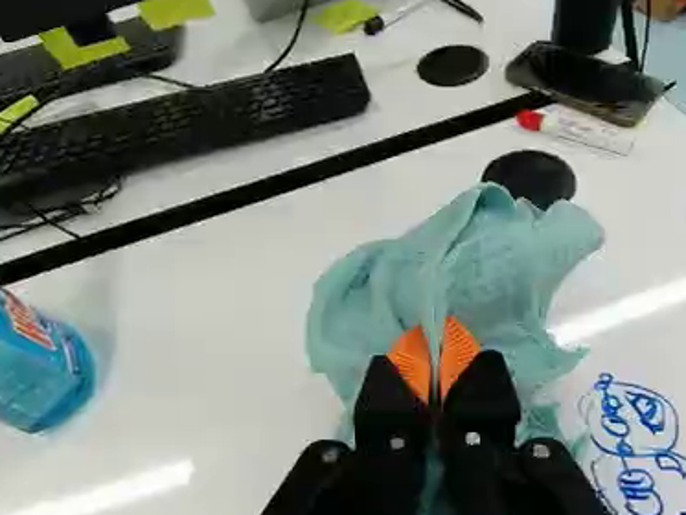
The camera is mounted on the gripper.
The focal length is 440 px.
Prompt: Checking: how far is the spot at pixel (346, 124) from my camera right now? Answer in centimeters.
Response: It's 51.6 centimeters away.

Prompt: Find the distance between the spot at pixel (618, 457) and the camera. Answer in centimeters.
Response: The depth is 24.7 centimeters.

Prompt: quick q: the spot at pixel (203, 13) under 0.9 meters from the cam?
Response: Yes.

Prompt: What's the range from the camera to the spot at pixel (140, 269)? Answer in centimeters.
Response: Looks like 45.9 centimeters.

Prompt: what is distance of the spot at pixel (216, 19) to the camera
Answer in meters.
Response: The camera is 0.748 meters from the spot at pixel (216, 19).

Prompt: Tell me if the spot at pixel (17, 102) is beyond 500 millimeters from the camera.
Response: Yes.

